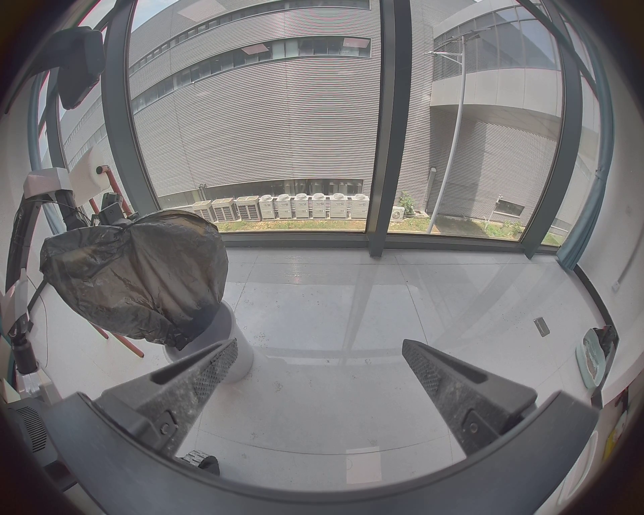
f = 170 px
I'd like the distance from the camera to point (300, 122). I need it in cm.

74.3 centimetres

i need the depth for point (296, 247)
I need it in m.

1.057 metres

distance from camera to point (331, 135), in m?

0.783 metres

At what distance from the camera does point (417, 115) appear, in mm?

665 millimetres

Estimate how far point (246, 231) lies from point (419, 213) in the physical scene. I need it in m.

1.134 metres

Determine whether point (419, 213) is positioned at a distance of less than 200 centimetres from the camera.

yes

